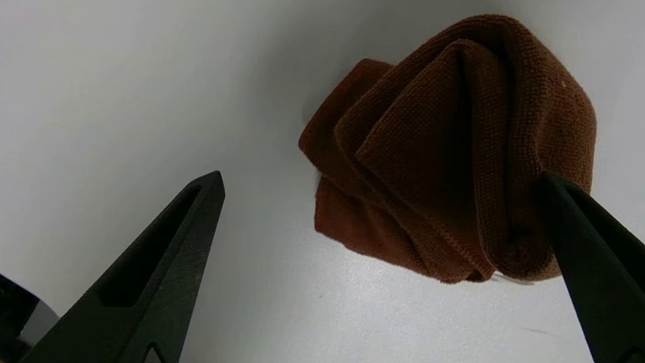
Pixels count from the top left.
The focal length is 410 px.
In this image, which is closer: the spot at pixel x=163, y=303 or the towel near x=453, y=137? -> The spot at pixel x=163, y=303 is nearer.
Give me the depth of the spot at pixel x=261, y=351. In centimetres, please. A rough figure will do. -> I'd estimate 24 centimetres.
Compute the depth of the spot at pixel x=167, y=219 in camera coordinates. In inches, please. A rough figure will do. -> Close to 4 inches.
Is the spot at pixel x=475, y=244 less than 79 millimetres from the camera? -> no
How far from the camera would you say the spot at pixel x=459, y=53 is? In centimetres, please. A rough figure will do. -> Estimated at 13 centimetres.
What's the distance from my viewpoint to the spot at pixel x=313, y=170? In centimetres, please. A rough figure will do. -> 22 centimetres.
